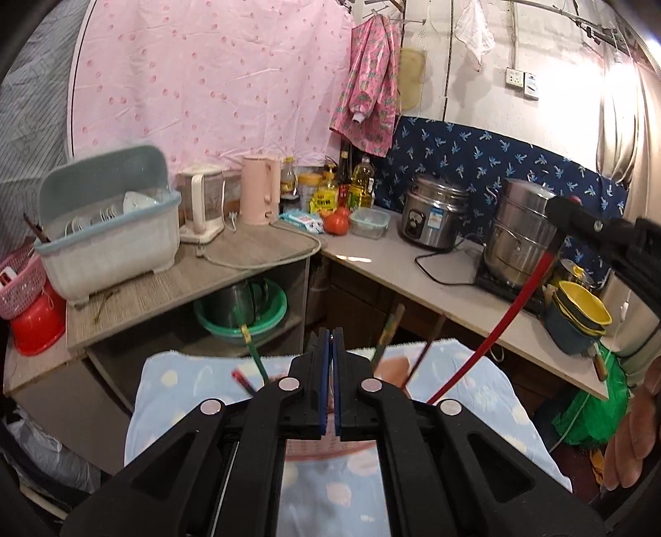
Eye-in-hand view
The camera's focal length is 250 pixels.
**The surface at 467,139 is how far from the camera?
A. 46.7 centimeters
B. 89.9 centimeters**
B

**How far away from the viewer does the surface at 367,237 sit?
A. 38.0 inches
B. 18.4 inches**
A

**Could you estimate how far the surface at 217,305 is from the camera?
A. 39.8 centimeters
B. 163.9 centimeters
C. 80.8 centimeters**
C

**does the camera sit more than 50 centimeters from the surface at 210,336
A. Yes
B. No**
A

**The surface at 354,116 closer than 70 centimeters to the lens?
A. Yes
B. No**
B

